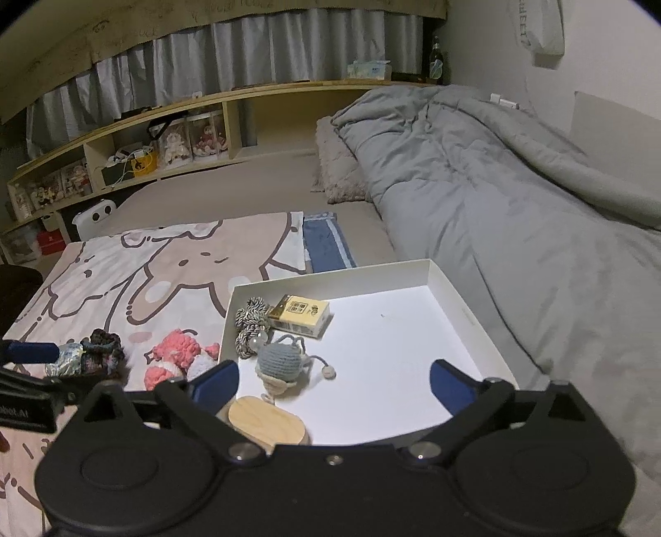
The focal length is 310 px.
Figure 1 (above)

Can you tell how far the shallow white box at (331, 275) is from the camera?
In camera coordinates, the shallow white box at (331, 275) has a depth of 0.462 meters.
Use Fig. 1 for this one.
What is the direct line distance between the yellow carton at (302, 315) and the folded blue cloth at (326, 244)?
Between the yellow carton at (302, 315) and the folded blue cloth at (326, 244), the distance is 0.228 meters.
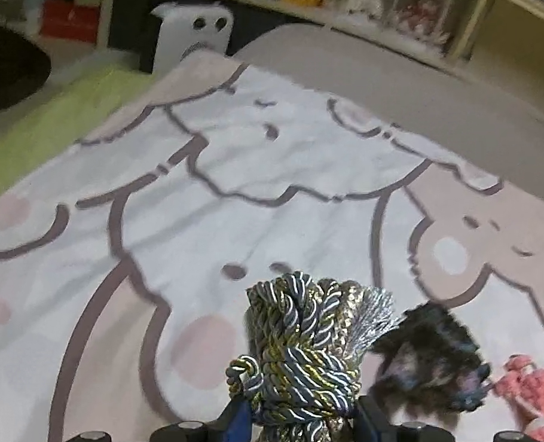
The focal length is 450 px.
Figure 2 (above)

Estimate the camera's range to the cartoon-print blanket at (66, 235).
In this image, the depth of the cartoon-print blanket at (66, 235) is roughly 0.320 meters.
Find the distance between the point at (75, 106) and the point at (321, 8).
The Euclidean distance from the point at (75, 106) to the point at (321, 8) measures 0.739 meters.
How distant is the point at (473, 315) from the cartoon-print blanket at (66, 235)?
The Euclidean distance from the cartoon-print blanket at (66, 235) to the point at (473, 315) measures 0.375 meters.
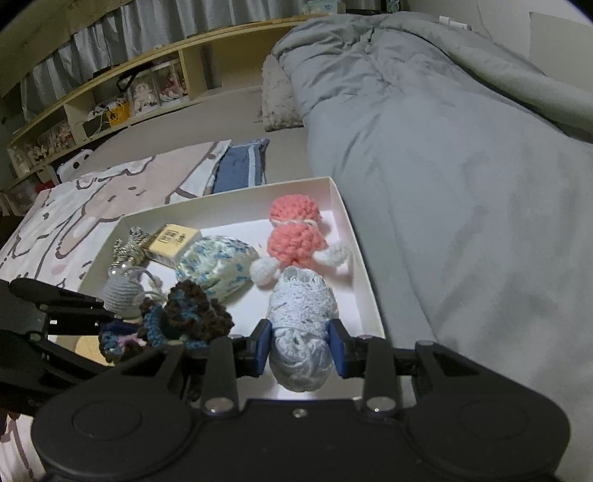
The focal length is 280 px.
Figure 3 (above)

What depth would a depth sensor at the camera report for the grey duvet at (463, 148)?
The grey duvet at (463, 148) lies at roughly 0.192 meters from the camera.
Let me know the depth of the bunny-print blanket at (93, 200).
Along the camera's viewing axis, the bunny-print blanket at (93, 200) is 0.496 meters out.
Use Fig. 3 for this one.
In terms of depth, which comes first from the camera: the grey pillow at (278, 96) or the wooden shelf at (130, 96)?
Comparing the grey pillow at (278, 96) and the wooden shelf at (130, 96), the smaller distance from the camera belongs to the grey pillow.
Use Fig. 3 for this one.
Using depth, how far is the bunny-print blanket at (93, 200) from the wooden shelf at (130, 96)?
The segment joining the bunny-print blanket at (93, 200) and the wooden shelf at (130, 96) has a length of 0.832 meters.
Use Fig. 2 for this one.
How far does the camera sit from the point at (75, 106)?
The depth at the point at (75, 106) is 0.745 meters.
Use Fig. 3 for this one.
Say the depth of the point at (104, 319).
From where the picture was taken, the point at (104, 319) is about 0.157 meters away.
